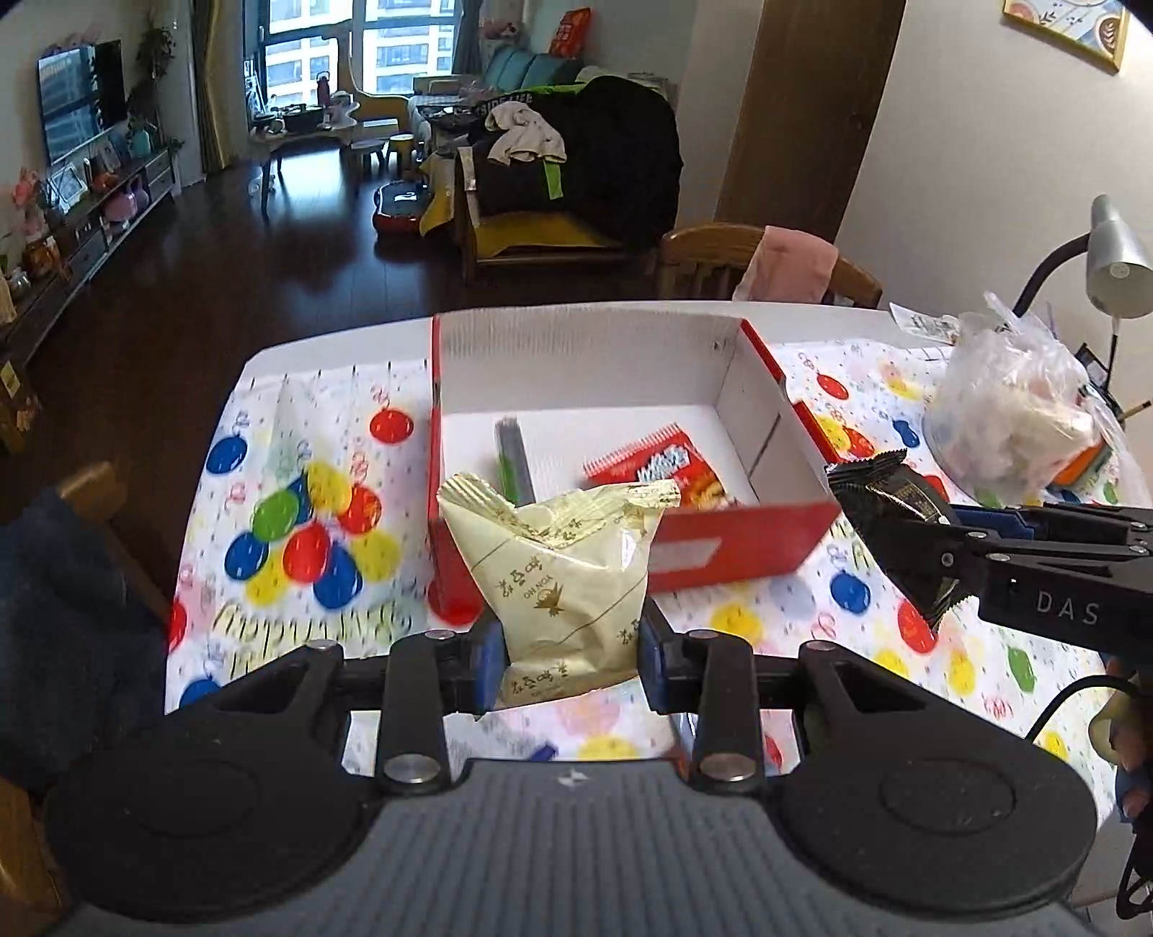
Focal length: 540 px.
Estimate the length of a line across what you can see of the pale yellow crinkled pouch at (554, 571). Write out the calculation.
True size: about 5.5 cm
Endpoints: (550, 699), (558, 494)
Size in pixels = sqrt((558 - 550)^2 + (699 - 494)^2) = 205 px
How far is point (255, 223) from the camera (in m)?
2.485
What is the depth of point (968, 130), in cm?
72.8
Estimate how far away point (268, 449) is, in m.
0.436
